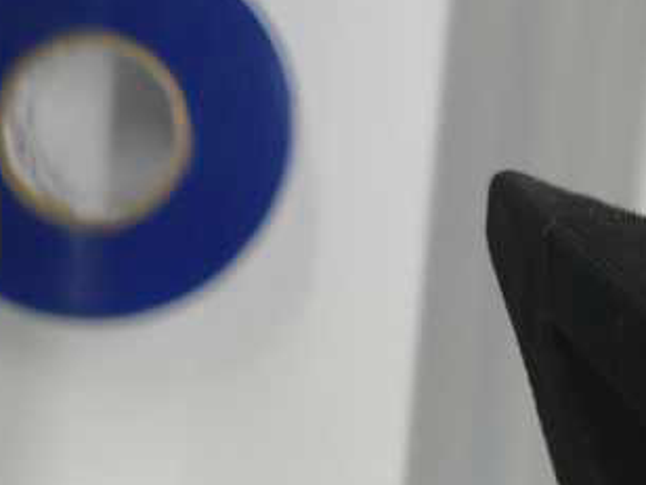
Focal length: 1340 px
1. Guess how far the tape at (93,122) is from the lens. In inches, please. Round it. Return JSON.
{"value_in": 10}
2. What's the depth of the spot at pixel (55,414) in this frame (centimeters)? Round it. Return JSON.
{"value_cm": 27}
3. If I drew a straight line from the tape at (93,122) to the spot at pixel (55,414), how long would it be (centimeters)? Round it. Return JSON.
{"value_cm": 6}
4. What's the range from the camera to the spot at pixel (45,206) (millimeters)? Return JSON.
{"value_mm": 238}
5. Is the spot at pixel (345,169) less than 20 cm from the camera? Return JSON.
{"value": false}
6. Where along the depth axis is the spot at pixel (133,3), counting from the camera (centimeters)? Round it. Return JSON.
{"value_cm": 23}
